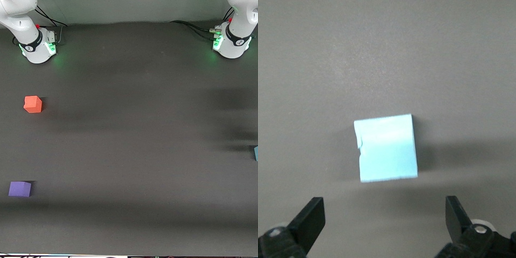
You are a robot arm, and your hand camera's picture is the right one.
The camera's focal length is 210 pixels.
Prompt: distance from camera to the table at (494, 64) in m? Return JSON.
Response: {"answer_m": 0.244}

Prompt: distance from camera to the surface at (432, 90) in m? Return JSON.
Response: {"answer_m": 0.254}

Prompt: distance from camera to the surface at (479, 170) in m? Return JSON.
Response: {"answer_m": 0.254}

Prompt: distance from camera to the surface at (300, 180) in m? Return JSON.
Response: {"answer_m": 0.280}

